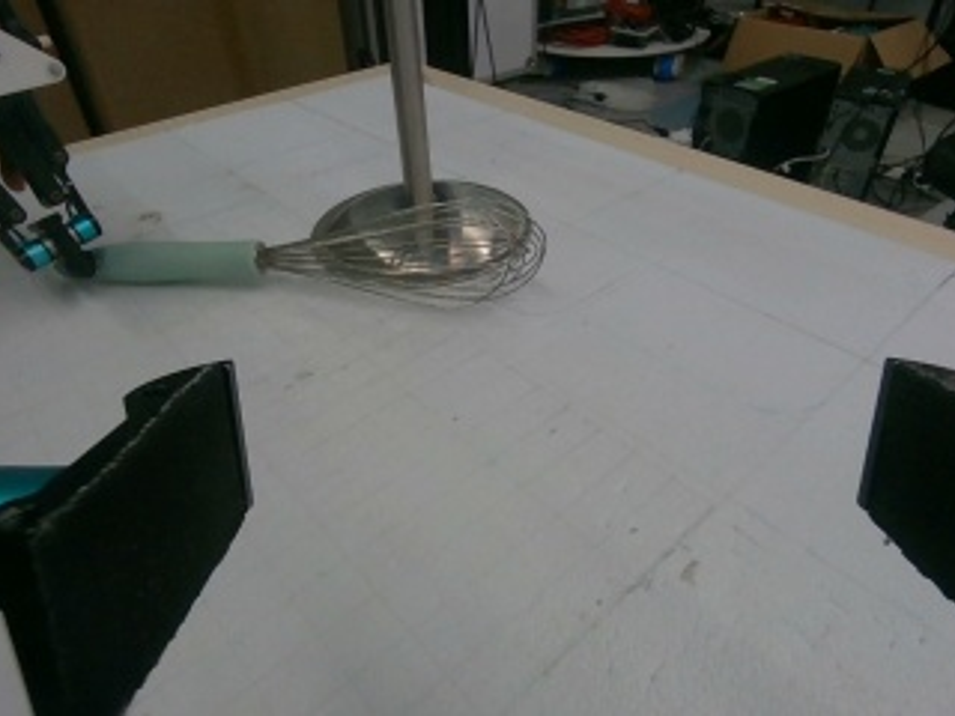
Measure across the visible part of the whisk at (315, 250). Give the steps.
Real size ≈ 27.8 cm
Opposite edges: (94, 250), (544, 250)
Size in the image = 544 − 94 = 450 px
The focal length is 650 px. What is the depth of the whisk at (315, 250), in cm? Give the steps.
Depth = focal length × real size / size in the image = 650 × 27.8 / 450 = 40.2 cm
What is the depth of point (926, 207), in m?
1.678
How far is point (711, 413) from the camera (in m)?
0.293
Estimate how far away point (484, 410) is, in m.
0.299
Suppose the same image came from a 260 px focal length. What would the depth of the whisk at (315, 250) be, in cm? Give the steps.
Depth = focal length × real size / size in the image = 260 × 27.8 / 450 = 16.1 cm
